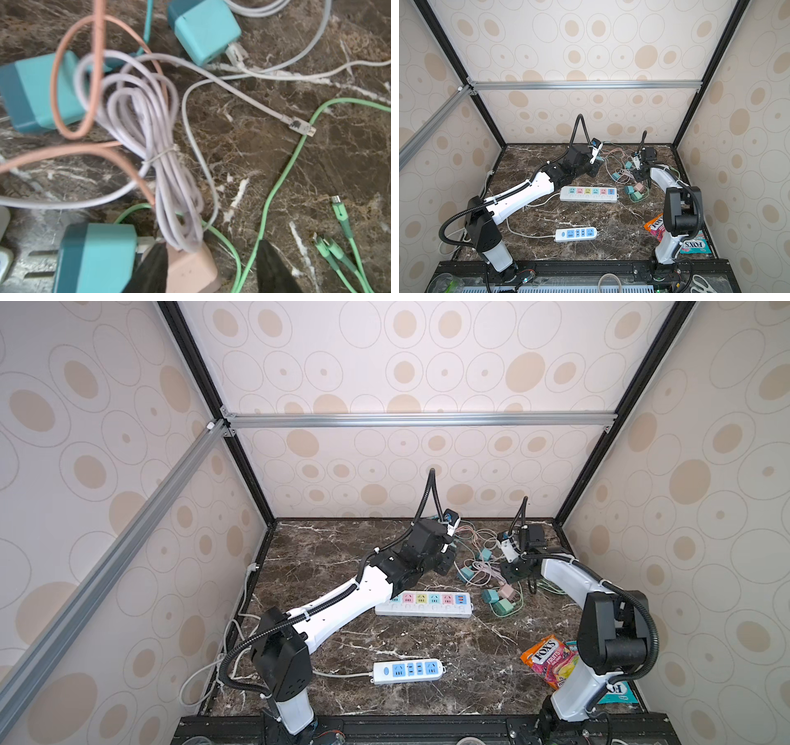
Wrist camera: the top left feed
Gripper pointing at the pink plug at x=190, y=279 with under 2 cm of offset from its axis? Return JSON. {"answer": false}
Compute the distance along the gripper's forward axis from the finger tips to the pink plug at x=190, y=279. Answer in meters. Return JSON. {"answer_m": 0.020}
